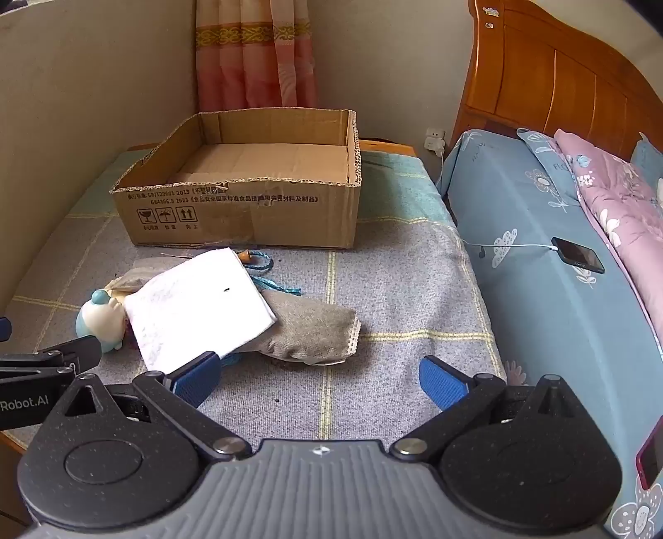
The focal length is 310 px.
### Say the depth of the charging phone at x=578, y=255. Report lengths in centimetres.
50.2

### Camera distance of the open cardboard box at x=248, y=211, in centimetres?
27.1

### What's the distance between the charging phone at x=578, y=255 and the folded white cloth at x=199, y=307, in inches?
28.3

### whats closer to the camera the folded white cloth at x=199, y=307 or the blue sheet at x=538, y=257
folded white cloth

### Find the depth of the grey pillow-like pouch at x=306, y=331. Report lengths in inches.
8.4

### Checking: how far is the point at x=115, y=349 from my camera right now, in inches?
8.8

